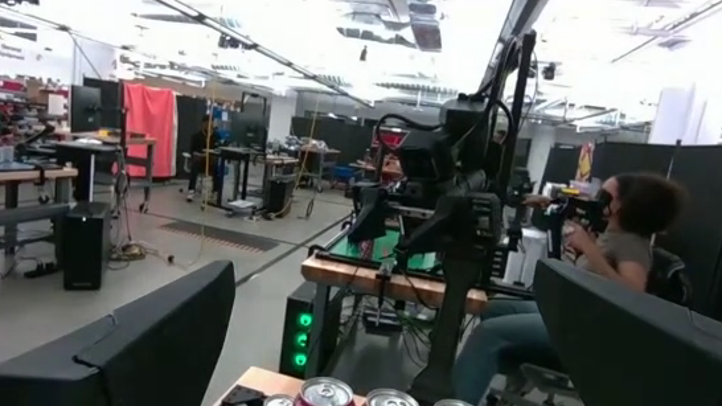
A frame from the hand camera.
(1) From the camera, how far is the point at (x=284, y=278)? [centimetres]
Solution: 387.2 cm.
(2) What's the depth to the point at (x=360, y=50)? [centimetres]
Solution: 563.0 cm.
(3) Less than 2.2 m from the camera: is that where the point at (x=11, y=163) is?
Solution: No.
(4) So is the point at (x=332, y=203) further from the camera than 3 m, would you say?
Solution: Yes.
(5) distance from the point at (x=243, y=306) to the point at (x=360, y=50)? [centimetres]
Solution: 378.5 cm.
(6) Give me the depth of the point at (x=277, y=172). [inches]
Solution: 239.0 in.
